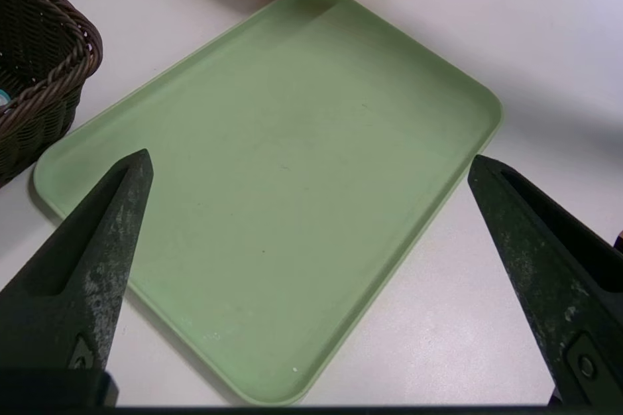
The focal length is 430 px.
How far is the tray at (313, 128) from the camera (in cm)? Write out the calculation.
Physical size ≈ 27.2 cm
Edge pixels: (147, 84), (396, 266)
Size in pixels = sqrt((396 - 147)^2 + (266 - 84)^2) = 308 px
Depth = focal length * physical size / size in pixels = 430 * 27.2 / 308 = 38.0 cm
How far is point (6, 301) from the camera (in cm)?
7.1
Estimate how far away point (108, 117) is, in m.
0.371
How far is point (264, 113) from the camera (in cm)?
40.3
